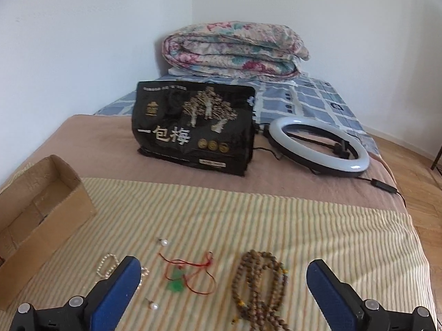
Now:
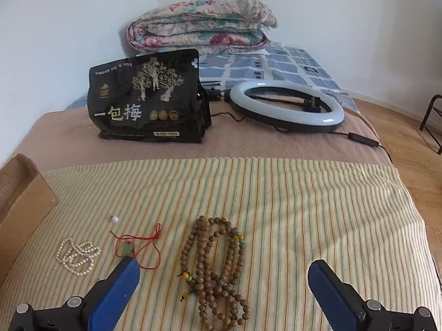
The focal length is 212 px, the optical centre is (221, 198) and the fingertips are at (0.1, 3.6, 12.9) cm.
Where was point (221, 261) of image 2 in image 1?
[266, 291]
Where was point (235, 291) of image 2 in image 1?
[278, 317]
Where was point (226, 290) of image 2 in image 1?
[273, 316]
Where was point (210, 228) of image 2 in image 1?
[260, 262]
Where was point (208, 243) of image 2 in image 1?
[259, 275]
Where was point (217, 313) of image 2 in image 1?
out of view
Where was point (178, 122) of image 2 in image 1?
[226, 155]
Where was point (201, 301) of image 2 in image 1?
[253, 325]
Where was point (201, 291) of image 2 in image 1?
[253, 316]
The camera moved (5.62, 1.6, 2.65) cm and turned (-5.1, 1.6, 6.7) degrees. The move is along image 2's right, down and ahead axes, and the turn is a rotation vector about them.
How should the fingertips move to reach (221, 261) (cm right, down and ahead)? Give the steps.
Match in image 1: (266, 291)
Lens distortion: too large to triangulate
Depth by eye ≈ 20.4 cm
Right of the camera ≈ 0.0 cm
Down from the camera ≈ 6.3 cm
From the fingertips = (right, down, depth) − fingertips = (0.0, 6.3, 20.4) − (0.1, 3.6, 12.9) = (-0.1, 2.7, 7.5) cm
Would closing now pinch that exact spot? no
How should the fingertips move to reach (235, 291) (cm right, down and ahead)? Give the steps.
Match in image 1: (278, 317)
Lens distortion: too large to triangulate
Depth by eye ≈ 17.6 cm
Right of the camera ≈ 1.2 cm
Down from the camera ≈ 8.4 cm
From the fingertips = (right, down, depth) − fingertips = (1.2, 8.4, 17.6) − (0.1, 3.6, 12.9) = (1.1, 4.8, 4.7) cm
Would closing now pinch that exact spot? no
